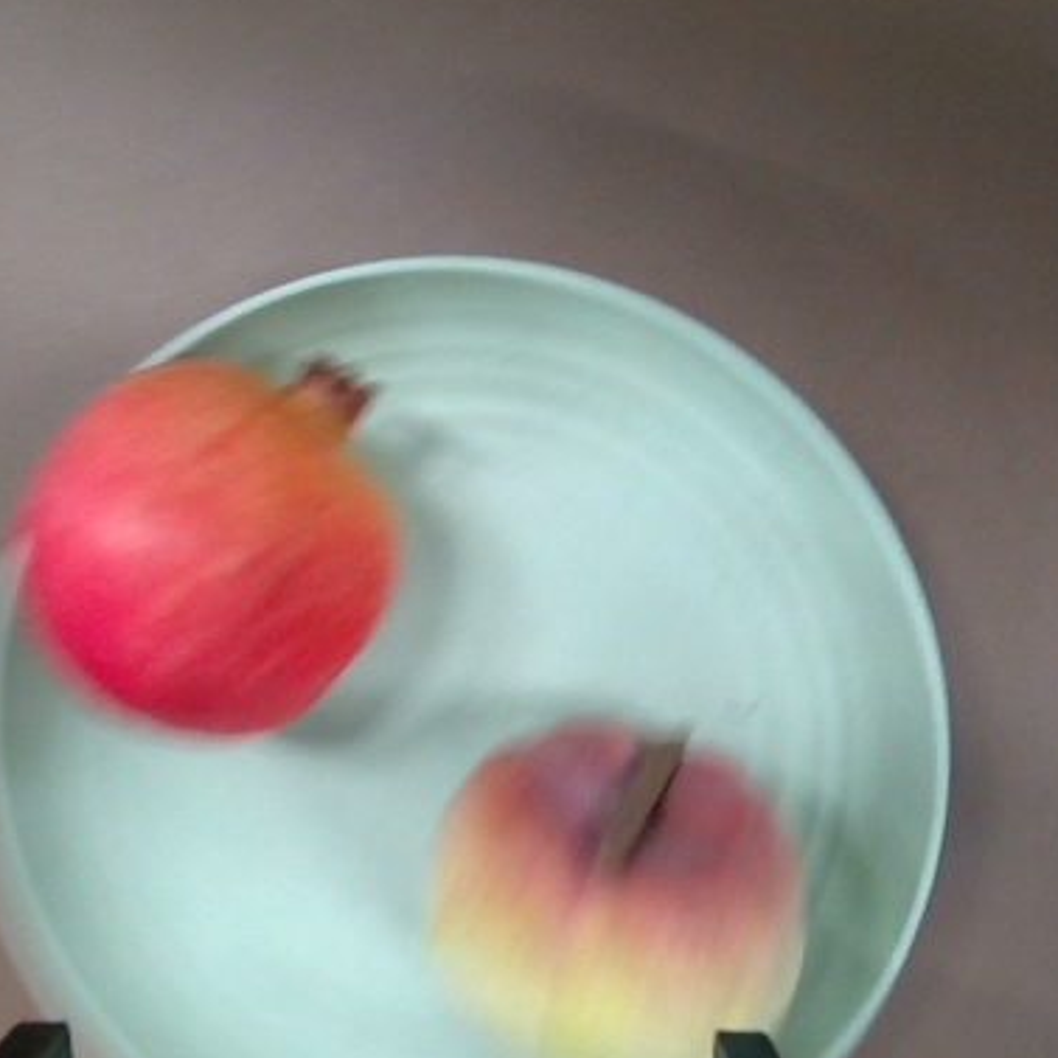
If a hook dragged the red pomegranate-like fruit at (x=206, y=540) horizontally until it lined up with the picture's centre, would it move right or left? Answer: Right
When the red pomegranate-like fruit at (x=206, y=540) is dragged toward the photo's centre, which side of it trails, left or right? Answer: Left
